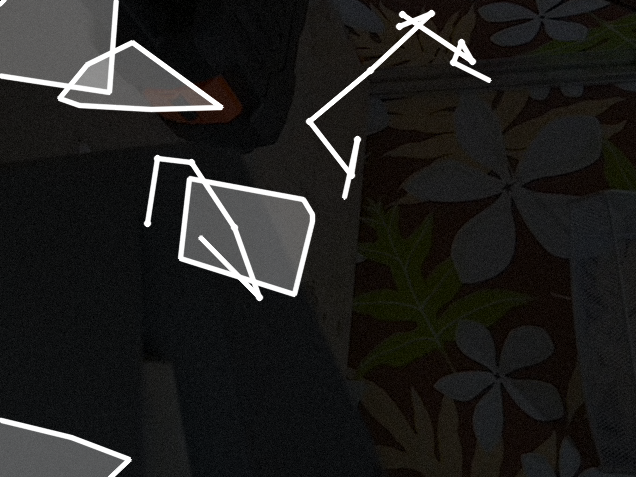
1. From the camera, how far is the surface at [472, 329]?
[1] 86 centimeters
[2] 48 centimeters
[1] 86 centimeters
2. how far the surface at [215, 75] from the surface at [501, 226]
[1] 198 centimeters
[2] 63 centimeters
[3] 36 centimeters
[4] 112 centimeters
[2] 63 centimeters
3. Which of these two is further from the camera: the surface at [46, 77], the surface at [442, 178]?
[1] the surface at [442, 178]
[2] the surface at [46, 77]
[1] the surface at [442, 178]
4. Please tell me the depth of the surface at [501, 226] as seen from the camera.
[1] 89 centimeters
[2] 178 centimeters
[1] 89 centimeters
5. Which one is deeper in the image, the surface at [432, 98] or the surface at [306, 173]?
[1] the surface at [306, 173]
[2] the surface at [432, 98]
[2] the surface at [432, 98]
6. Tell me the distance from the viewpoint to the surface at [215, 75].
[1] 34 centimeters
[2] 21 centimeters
[1] 34 centimeters
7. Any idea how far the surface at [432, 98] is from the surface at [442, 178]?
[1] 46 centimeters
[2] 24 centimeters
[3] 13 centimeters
[3] 13 centimeters
